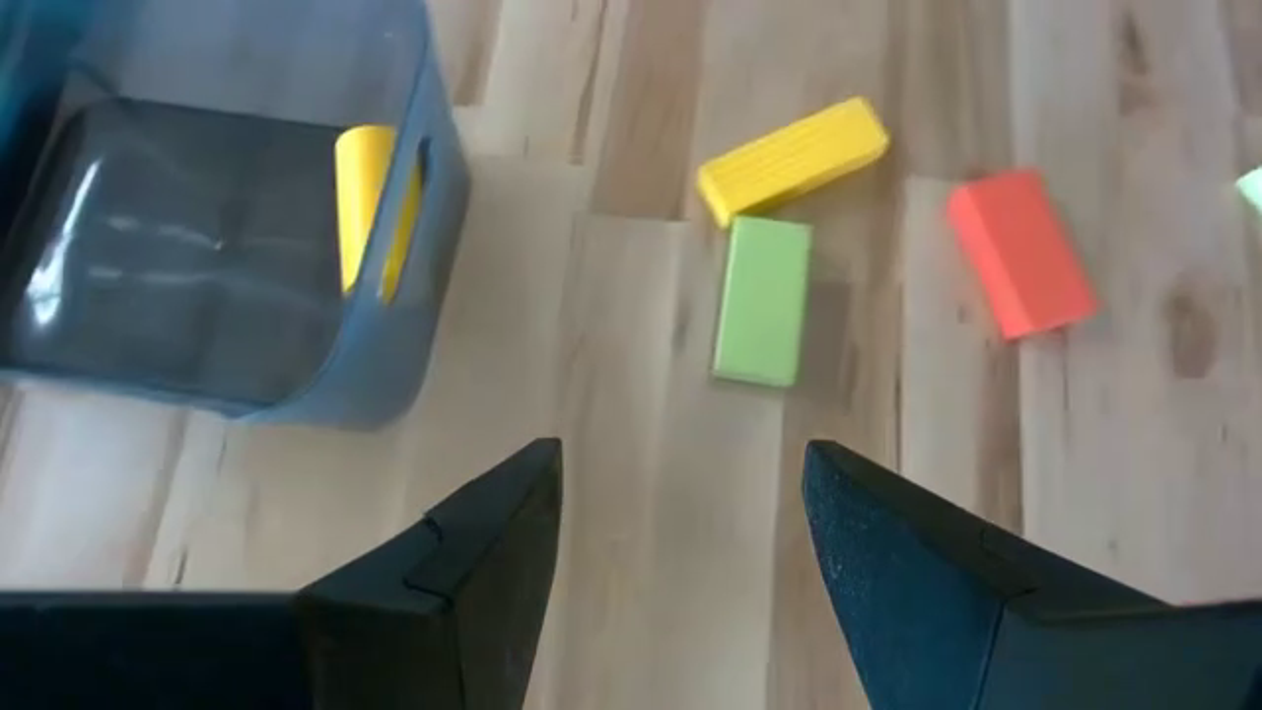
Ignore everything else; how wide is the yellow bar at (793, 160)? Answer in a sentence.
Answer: To grasp the yellow bar at (793, 160), the gripper must open about 2.7 centimetres.
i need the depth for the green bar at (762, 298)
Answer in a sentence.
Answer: From where the picture was taken, the green bar at (762, 298) is about 23.3 centimetres away.
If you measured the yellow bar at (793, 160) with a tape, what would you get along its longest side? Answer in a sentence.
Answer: The longest measurement of the yellow bar at (793, 160) is around 7.5 centimetres.
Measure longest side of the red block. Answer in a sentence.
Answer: The estimate for the length of the red block is 6.2 centimetres.
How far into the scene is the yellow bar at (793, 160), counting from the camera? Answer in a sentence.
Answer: The yellow bar at (793, 160) appears at a camera distance of 24.4 centimetres.
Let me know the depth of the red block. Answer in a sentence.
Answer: Looking through the camera, the red block is about 23.4 centimetres away.
